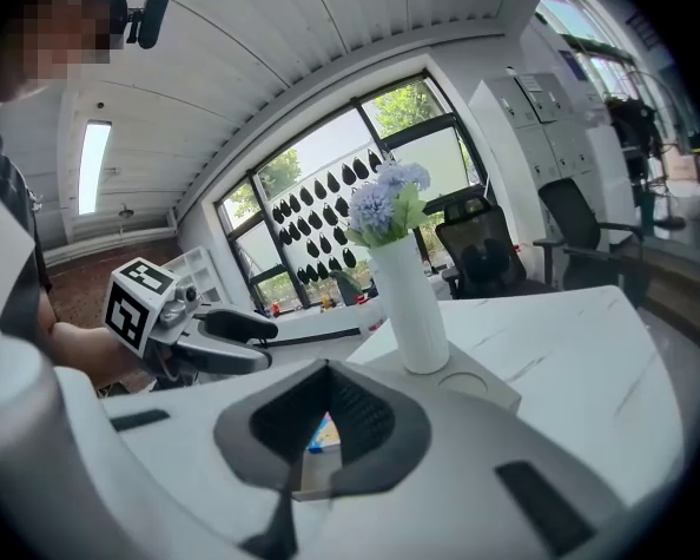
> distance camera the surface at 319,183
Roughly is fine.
The surface at 319,183 sits about 199 centimetres away.
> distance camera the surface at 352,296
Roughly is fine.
The surface at 352,296 sits about 199 centimetres away.
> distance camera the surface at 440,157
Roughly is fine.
The surface at 440,157 sits about 163 centimetres away.
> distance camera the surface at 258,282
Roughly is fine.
The surface at 258,282 sits about 268 centimetres away.
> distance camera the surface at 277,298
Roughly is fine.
The surface at 277,298 sits about 270 centimetres away.
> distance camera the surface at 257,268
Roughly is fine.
The surface at 257,268 sits about 263 centimetres away.
